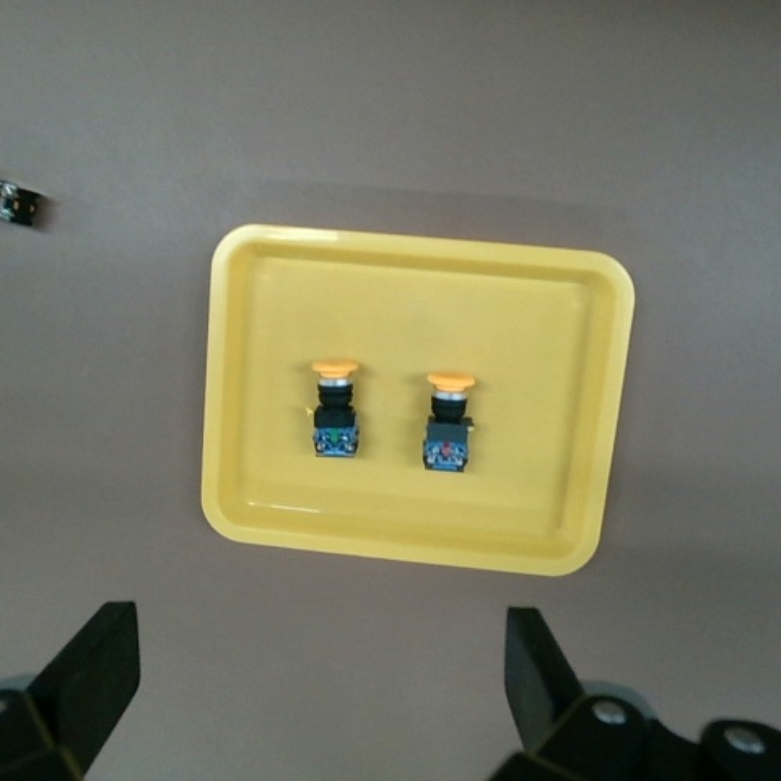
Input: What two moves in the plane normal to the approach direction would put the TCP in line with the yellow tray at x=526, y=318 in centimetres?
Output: Right 14.2 cm, then up 8.0 cm.
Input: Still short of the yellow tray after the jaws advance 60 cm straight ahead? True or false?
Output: False.
